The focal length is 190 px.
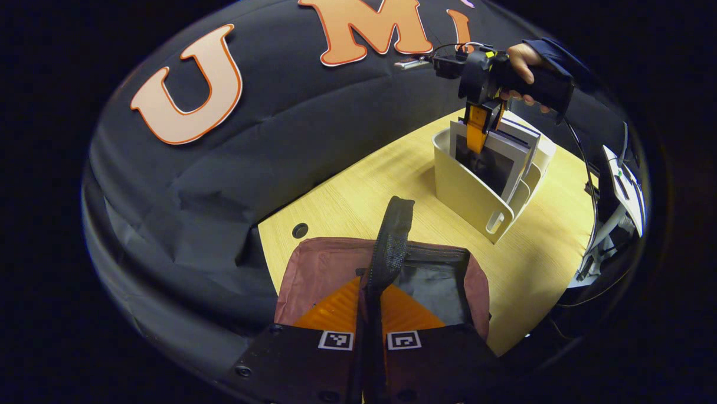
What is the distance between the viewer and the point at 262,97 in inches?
12.62

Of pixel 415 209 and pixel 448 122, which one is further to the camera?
pixel 448 122

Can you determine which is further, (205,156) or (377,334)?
(205,156)

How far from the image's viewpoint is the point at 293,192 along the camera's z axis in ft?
1.96

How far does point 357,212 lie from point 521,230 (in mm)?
468

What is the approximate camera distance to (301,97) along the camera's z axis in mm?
368

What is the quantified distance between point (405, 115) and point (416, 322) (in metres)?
0.68

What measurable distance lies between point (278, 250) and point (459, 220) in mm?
520

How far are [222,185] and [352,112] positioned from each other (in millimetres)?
434

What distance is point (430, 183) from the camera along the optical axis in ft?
1.75

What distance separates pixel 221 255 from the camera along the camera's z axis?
18.03 inches

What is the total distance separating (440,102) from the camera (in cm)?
61.6

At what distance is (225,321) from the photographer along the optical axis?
372 millimetres

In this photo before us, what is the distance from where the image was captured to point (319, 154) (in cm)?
53.9

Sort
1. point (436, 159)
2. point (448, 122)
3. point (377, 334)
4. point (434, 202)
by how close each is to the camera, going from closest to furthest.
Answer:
point (377, 334) → point (436, 159) → point (434, 202) → point (448, 122)

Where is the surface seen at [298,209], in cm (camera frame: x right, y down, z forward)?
(-19.9, 2.7, 60.9)

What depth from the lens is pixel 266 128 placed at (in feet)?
1.27

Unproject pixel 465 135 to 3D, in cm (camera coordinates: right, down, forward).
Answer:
(20.8, -14.9, 30.6)

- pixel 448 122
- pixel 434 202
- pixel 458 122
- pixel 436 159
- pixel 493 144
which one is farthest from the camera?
pixel 448 122

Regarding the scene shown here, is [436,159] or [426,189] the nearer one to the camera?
[436,159]

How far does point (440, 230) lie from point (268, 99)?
21.23 inches

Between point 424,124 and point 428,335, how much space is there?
0.81m

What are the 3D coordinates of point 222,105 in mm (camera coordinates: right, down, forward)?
(-297, -240, 277)
